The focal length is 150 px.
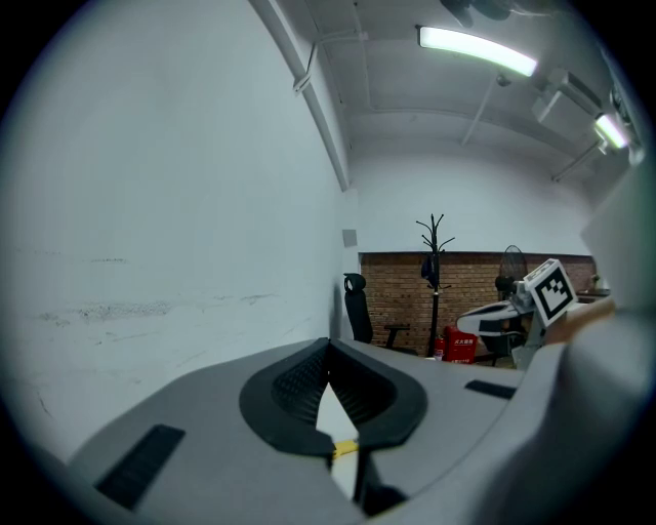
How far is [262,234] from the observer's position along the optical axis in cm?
44.1

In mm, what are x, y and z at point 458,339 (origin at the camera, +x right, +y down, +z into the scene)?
(1516, 897, 1372)

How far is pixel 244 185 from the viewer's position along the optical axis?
14.05 inches

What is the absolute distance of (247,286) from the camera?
0.379 m

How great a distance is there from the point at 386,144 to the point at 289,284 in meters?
2.523

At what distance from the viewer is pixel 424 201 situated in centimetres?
170.2

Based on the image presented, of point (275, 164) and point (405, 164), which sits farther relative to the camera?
point (405, 164)

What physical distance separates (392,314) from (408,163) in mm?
2063

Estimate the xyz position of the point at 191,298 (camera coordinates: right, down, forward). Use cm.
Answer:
(-25.5, 6.7, 22.9)

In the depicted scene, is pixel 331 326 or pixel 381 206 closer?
pixel 331 326

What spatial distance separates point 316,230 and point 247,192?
544mm

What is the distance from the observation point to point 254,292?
1.329 feet

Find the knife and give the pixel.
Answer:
(343, 447)

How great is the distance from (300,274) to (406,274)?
1593 mm

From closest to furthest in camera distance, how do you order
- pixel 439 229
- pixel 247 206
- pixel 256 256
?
pixel 247 206 → pixel 256 256 → pixel 439 229

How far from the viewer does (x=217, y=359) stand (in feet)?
0.872

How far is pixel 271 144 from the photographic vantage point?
1.459ft

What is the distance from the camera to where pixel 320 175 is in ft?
3.190
